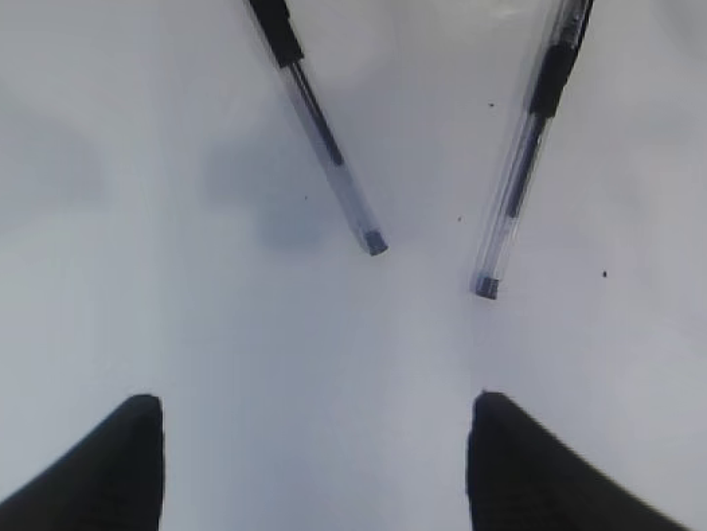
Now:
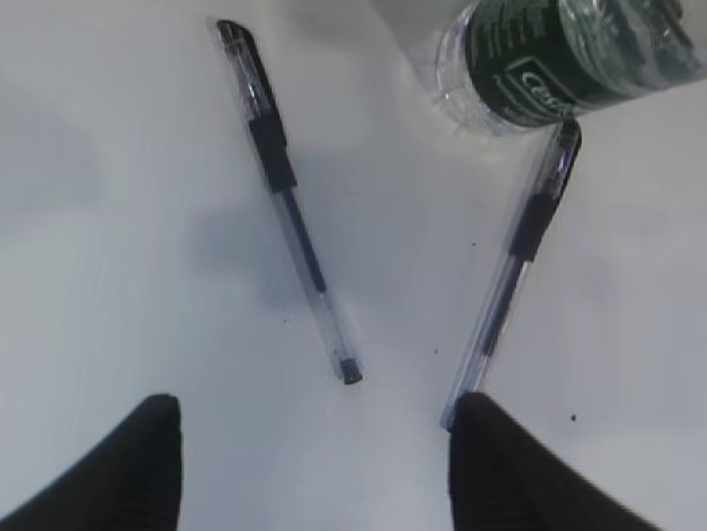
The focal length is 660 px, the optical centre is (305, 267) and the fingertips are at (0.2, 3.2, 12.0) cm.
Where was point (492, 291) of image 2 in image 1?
[513, 152]
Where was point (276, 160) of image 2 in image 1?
[280, 34]
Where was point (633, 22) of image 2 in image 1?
out of view
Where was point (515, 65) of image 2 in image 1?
out of view
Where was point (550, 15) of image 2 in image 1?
out of view
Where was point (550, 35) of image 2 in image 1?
out of view
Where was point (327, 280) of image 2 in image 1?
[344, 154]
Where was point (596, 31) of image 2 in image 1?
out of view
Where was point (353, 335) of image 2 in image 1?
[374, 207]
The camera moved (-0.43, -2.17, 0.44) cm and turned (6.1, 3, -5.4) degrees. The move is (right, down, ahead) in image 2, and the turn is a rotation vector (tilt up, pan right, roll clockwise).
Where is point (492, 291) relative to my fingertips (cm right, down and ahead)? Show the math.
In image 1: (513, 152)
Lens distortion: small
Corrected for the turn = (513, 152) rotated by (-6.1, -3, 5.4) degrees = (480, 242)
Parallax in y = 242 - 291 = -49 px
Pixels from centre = 242 - 267 = -25 px
Depth = (focal length * move down - pixels from centre * move ahead) / parallax = (660 * (-2.17) - (-25) * 0.44) / (-49) = (-1432.2 - (-11)) / (-49) = -1421.2 / (-49) = 29.0 cm
Right of the camera = (x - centre x) * depth / focal length = (492 - 305) * 29.0 / 660 = 8.2 cm
Down from the camera = (y - centre y) * depth / focal length = (291 - 267) * 29.0 / 660 = 1.1 cm
From the fingertips = (right, down, depth) - fingertips = (8.2, 1.1, 29.0) - (0.2, 3.2, 12.0) = (8.0, -2.1, 17.0) cm
If I closed now, would that point be between the fingertips? no
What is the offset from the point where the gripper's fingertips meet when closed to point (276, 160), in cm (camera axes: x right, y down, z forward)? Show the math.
In image 1: (280, 34)
Lens distortion: small
Corrected for the turn = (280, 34) rotated by (-6.1, -3, 5.4) degrees = (265, 107)
Parallax in y = 107 - 160 = -53 px
Pixels from centre = 107 - 267 = -160 px
Depth = (focal length * move down - pixels from centre * move ahead) / parallax = (660 * (-2.17) - (-160) * 0.44) / (-53) = (-1432.2 - (-70.4)) / (-53) = -1361.8 / (-53) = 25.7 cm
Right of the camera = (x - centre x) * depth / focal length = (276 - 305) * 25.7 / 660 = -1.1 cm
Down from the camera = (y - centre y) * depth / focal length = (160 - 267) * 25.7 / 660 = -4.2 cm
From the fingertips = (right, down, depth) - fingertips = (-1.1, -4.2, 25.7) - (0.2, 3.2, 12.0) = (-1.3, -7.4, 13.7) cm
If I closed now, would that point be between the fingertips? no
